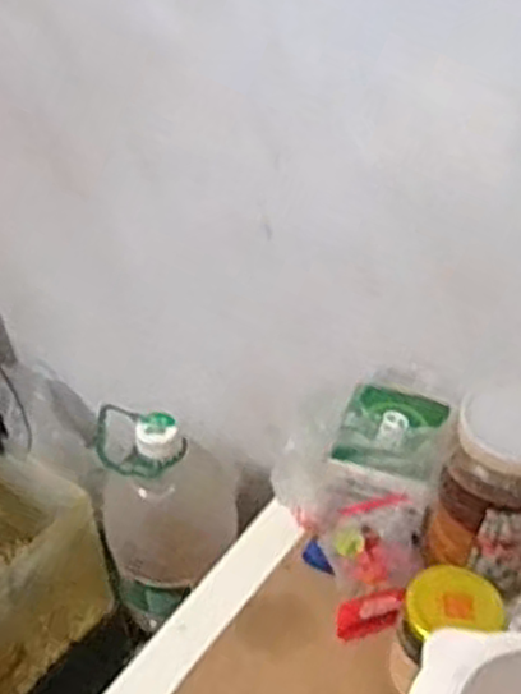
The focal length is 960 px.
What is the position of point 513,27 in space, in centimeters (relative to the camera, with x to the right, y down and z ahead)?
(17.8, -22.5, 73.1)

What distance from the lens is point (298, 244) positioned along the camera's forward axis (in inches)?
38.77

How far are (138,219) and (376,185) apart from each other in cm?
33.5

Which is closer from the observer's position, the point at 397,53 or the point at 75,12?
the point at 397,53

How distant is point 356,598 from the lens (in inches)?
27.19

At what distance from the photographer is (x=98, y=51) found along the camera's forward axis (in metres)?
1.011

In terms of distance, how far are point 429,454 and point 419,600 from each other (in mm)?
115

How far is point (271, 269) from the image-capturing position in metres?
1.025

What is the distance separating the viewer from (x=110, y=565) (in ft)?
3.642

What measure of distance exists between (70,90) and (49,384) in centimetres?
45.5

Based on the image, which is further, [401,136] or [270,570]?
[401,136]

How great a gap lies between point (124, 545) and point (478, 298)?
485 mm

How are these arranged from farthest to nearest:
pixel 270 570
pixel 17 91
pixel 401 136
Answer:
pixel 17 91
pixel 401 136
pixel 270 570

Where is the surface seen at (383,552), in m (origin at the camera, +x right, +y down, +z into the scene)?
(0.086, 0.145, 0.681)

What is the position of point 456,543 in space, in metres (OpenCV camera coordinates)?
(0.136, 0.139, 0.684)

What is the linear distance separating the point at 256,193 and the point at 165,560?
0.421 metres

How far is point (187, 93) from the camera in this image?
959 mm

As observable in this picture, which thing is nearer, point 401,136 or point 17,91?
point 401,136

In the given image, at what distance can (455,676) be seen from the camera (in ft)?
1.415

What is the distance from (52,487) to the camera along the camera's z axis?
41.33 inches

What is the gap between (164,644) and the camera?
687 millimetres

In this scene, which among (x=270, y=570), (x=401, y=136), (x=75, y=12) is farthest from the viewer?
(x=75, y=12)

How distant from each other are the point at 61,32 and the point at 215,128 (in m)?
0.213
